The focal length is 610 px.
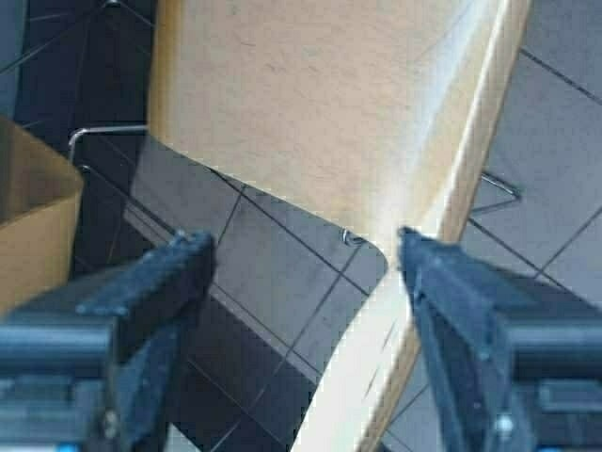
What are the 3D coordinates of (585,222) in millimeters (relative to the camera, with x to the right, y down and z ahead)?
(425, 21, 1005)

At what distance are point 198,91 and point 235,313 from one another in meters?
0.829

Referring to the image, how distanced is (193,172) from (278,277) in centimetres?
29.5

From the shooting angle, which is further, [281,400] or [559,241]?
[281,400]

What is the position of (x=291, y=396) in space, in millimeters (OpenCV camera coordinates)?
(-87, 454, 1485)

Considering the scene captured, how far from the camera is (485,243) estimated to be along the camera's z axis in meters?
1.104

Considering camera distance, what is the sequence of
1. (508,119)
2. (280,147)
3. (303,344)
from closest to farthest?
(280,147)
(508,119)
(303,344)

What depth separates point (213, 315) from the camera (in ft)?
4.902

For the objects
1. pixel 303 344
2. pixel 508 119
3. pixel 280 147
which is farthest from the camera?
pixel 303 344

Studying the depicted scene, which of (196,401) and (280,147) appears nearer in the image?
(280,147)

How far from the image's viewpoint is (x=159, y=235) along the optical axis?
144.5cm

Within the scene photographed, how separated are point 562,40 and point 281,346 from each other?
2.944 ft

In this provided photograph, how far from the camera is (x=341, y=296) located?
4.256ft

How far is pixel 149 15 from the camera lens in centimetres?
117.2

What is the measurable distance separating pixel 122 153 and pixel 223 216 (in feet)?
0.918

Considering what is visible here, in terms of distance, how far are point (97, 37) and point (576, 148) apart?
2.978ft

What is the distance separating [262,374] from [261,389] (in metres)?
0.050

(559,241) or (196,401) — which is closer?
(559,241)

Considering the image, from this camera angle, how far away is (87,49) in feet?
3.987

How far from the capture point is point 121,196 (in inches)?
57.02

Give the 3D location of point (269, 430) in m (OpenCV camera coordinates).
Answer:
(-0.147, 0.565, 1.563)

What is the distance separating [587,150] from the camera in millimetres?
959

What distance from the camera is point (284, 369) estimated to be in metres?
1.458
